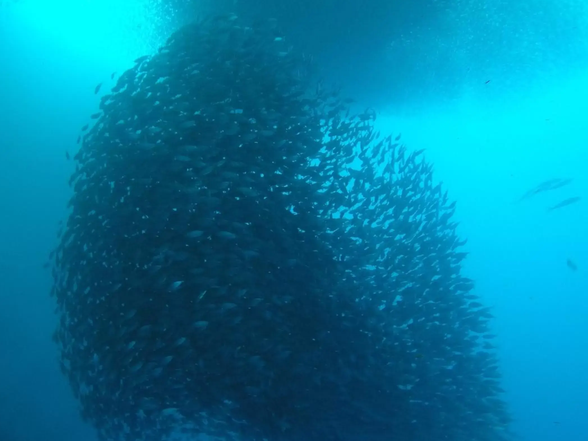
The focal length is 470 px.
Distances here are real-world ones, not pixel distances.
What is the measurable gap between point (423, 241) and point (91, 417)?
6.52 meters

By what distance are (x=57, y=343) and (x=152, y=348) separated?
2490 mm

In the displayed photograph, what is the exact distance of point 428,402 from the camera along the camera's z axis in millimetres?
8098

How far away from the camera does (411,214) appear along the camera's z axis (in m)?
8.81

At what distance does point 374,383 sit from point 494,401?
3422 millimetres

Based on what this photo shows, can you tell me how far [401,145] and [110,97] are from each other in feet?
18.9

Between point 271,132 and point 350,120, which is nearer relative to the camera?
point 271,132

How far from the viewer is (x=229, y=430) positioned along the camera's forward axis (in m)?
7.65

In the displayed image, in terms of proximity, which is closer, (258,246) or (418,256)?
(258,246)

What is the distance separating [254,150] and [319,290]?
7.62ft

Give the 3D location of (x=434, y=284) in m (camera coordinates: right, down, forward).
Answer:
(2.57, 1.19, 8.59)

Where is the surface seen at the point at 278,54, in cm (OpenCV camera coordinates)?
(-27, -278, 797)

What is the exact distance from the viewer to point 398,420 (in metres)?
7.80

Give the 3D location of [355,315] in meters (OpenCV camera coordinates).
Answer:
(0.97, 1.48, 7.26)

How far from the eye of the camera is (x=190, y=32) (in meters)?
8.13

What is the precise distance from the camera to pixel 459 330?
8.85 m

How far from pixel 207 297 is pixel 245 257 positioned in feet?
2.57

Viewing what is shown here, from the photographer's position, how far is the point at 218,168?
6757 mm

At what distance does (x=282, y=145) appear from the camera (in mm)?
7299

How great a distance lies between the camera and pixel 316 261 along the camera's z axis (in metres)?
7.13
